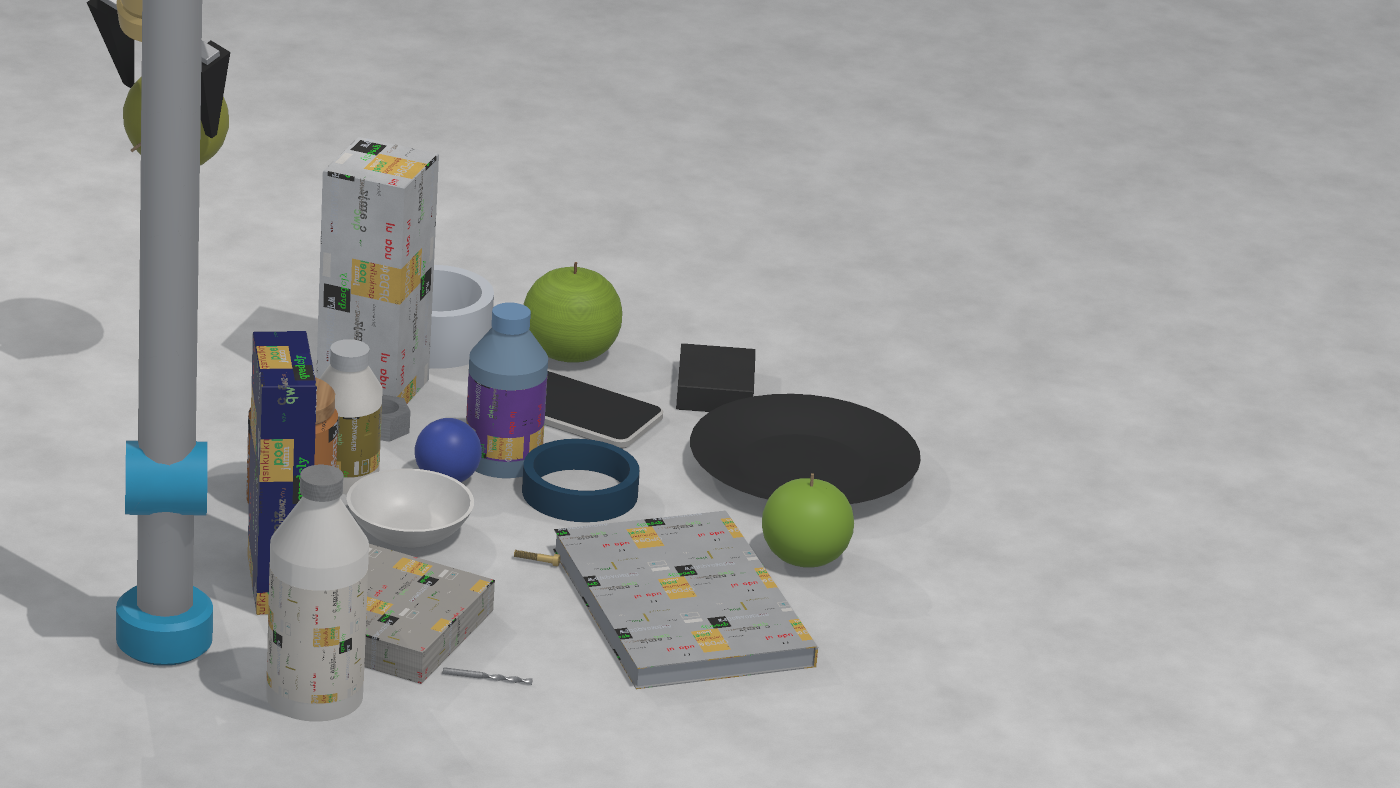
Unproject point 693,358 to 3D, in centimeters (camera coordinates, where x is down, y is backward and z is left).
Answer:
(-2.9, -349.1, 0.5)

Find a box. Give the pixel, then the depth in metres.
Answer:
[277,442], 3.061 metres

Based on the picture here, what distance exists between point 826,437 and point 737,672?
0.374m

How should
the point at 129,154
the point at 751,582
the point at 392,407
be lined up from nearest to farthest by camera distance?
the point at 751,582
the point at 392,407
the point at 129,154

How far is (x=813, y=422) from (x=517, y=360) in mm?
277

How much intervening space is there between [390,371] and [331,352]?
138 millimetres

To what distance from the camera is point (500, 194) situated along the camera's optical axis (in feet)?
12.449

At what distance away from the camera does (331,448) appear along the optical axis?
10.616 feet

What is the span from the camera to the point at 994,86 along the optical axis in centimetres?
408.6

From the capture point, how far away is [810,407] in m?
3.445

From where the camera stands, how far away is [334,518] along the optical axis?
116.20 inches

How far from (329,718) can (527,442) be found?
39.5cm

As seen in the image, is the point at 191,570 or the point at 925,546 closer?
the point at 191,570

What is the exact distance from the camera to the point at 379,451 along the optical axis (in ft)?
10.839

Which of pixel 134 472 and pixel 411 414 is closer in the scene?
pixel 134 472

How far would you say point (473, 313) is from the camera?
3482mm

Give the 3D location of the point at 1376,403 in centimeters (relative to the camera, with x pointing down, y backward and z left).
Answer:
(0.8, -355.5, -56.9)

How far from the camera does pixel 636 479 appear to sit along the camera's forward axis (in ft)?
10.832
